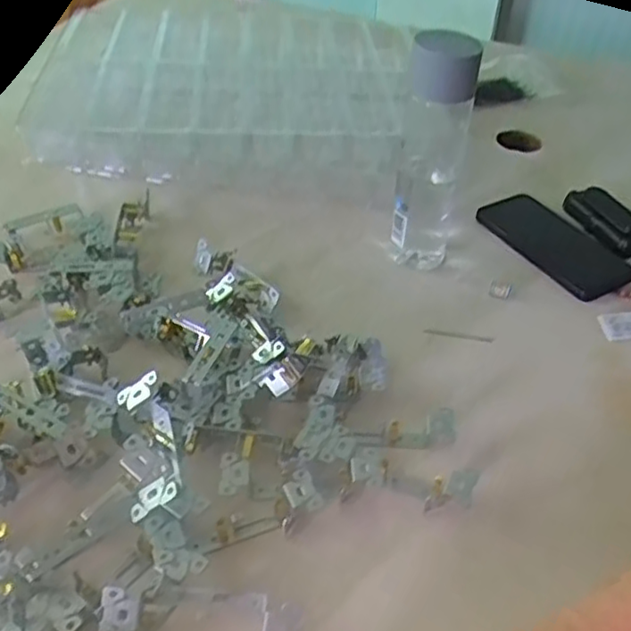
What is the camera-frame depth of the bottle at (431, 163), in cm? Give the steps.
Edges: (450, 31), (409, 265)
Actual size across the line of sight ≈ 20.6 cm
Apparent size = sqrt((450 - 409)^2 + (265 - 31)^2) = 238 px
Focal length ≈ 640 px
Depth = focal length * actual size / apparent size = 640 * 20.6 / 238 = 55.4 cm
